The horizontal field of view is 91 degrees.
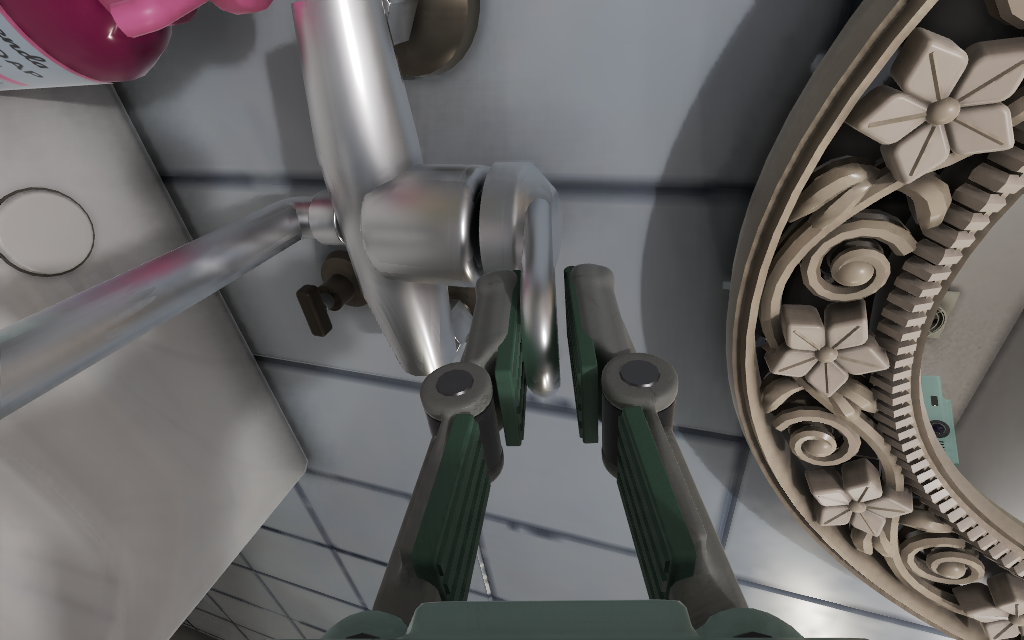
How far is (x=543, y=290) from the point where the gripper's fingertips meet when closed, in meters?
0.018

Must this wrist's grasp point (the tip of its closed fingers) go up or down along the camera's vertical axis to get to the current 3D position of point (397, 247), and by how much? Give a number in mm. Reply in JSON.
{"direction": "up", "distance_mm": 30}

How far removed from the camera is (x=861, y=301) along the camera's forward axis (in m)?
0.189

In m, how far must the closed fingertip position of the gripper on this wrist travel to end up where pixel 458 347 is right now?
0.131

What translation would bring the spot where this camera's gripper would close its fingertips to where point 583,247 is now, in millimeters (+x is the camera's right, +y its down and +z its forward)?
(27, -40, 117)

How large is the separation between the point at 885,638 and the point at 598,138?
40.1cm

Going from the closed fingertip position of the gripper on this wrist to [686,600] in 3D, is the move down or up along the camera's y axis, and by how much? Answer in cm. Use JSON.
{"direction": "down", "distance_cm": 3.7}

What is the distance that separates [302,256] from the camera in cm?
32.3

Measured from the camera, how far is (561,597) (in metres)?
0.478

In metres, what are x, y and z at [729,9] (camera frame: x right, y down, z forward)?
(0.078, -0.111, 0.179)

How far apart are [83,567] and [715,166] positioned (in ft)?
1.433

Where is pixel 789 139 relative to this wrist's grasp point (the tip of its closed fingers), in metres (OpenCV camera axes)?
(0.082, -0.063, 0.029)

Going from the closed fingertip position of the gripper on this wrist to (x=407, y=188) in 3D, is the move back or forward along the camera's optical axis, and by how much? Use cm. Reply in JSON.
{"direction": "forward", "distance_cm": 4.5}

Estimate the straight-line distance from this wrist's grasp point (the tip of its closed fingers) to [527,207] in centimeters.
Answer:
5.3

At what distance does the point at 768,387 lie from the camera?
0.224 metres

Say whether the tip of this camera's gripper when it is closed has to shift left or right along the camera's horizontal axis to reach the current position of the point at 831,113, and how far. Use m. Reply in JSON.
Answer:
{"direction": "right", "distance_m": 0.088}

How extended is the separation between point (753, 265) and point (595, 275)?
92 mm

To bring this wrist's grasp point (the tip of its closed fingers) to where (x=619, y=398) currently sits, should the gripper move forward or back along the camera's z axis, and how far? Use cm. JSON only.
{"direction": "back", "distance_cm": 4.0}

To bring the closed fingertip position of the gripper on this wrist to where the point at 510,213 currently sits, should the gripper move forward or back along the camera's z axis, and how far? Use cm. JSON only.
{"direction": "forward", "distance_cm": 3.0}

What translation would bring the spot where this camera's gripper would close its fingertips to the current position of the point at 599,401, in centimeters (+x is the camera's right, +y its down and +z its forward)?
(1.1, 1.6, -1.6)
